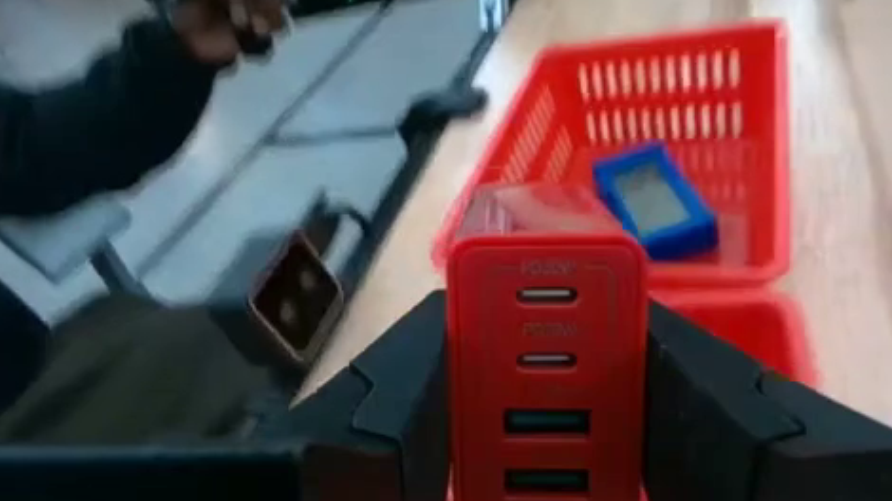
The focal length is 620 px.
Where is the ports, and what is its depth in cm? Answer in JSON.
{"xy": [547, 416], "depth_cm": 8.5}
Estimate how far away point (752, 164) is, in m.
0.278
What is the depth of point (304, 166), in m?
2.178
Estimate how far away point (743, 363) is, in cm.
7.5
